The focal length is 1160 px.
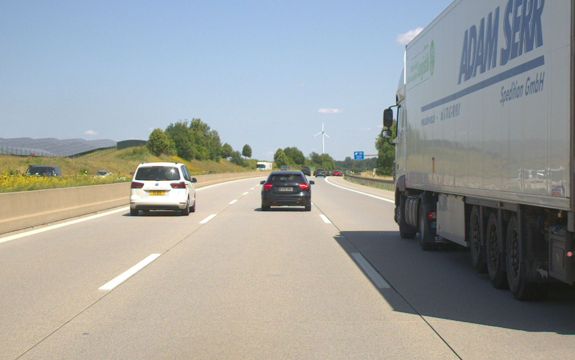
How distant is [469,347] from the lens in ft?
32.4

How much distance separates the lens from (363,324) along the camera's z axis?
37.0 ft

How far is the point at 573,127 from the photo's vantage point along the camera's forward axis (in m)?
10.4

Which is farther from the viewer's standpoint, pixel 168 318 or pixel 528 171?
pixel 528 171

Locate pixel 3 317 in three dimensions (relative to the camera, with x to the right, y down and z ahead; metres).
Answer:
(-2.86, 1.37, 11.70)

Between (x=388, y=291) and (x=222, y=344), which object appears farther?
(x=388, y=291)

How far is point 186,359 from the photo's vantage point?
9.15 metres

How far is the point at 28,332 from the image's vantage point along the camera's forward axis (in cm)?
1061

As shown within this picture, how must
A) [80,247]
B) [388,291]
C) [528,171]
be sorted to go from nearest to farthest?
[528,171] → [388,291] → [80,247]

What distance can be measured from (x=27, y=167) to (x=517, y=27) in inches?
843

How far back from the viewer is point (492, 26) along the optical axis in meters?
14.7

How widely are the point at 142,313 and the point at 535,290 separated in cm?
427

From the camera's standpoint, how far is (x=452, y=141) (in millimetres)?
18249

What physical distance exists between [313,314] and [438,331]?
156 cm

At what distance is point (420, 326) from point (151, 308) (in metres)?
2.98

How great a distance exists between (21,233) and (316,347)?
1696cm

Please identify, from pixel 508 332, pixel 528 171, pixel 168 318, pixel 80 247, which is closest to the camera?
pixel 508 332

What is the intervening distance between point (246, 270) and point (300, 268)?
3.07 ft

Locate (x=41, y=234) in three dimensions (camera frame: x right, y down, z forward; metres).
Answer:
(-5.34, 1.18, 25.20)

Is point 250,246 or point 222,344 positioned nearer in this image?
point 222,344

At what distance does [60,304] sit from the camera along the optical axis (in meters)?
12.8

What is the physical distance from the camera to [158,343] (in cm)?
1004

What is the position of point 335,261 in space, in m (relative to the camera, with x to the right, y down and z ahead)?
(0.78, 1.30, 18.69)
